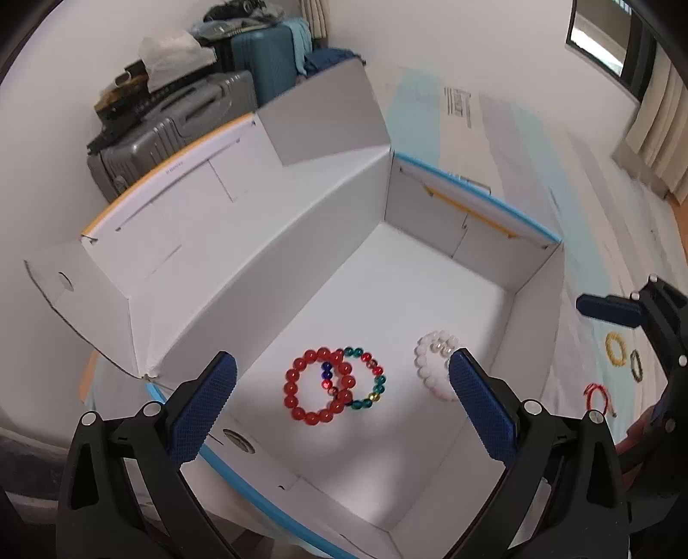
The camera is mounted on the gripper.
Question: How far from the surface at <363, 379> is the teal suitcase @ <275, 65> (cm)? Number only.
Answer: 84.8

Question: the grey suitcase @ <172, 133> further from lens than the teal suitcase @ <275, 65>
Answer yes or no.
Answer: No

Question: what's the real distance the white cardboard box @ <267, 275> to the grey suitcase @ <172, 133>
Report lengths in cm. Number only.
Answer: 43.1

Question: Is the surface at <414, 258> in front of the white cardboard box @ <267, 275>, as seen from the camera? Answer yes or no.
Answer: No

Question: Give the depth of the surface at <481, 269> relative to the camera. Report lengths in cm. Number only.
Answer: 31.7

Question: distance camera the surface at <353, 303>
Report lengths in cm. Number only.
Answer: 30.3

Question: Can you measure the surface at <458, 264> to the surface at <414, 258> (cm)? Number only.
Answer: 6.3

